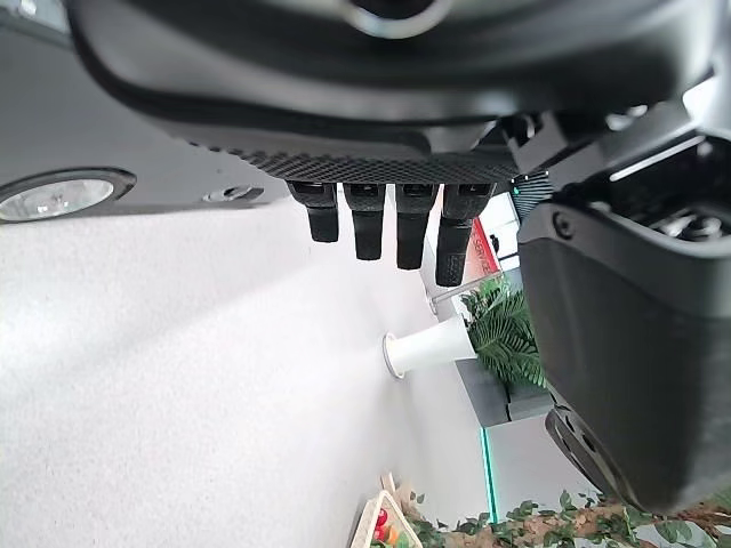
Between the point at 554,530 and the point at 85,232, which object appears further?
the point at 554,530

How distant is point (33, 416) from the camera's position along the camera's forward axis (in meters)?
0.466

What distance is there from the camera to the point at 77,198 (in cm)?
49.1

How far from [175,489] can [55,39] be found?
66.7 cm

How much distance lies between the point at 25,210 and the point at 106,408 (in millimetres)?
315

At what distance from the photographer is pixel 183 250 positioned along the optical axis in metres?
0.811

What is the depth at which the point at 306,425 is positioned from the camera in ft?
3.318

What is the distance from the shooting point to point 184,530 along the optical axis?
60.2cm

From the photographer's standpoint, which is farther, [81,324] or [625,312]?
[81,324]

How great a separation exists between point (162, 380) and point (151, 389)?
0.028 meters

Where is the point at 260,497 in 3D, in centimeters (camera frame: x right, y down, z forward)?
(-27.2, 47.8, 78.4)

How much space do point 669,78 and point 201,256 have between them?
946 millimetres

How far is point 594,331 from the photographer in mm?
69

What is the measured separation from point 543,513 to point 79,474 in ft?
3.853

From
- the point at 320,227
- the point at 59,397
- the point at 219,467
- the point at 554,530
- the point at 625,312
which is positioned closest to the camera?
the point at 625,312

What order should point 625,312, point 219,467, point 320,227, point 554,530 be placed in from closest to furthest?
point 625,312, point 320,227, point 219,467, point 554,530

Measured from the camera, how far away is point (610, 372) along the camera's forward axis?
0.071 m

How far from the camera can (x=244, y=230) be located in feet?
3.448

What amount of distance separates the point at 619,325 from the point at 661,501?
4.9cm

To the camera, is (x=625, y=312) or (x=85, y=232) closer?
(x=625, y=312)

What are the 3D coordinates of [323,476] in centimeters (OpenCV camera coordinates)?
(-16.8, 55.7, 101.0)

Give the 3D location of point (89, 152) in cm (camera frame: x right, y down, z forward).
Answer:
(-33.4, -15.2, 39.7)

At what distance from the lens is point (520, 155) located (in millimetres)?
60
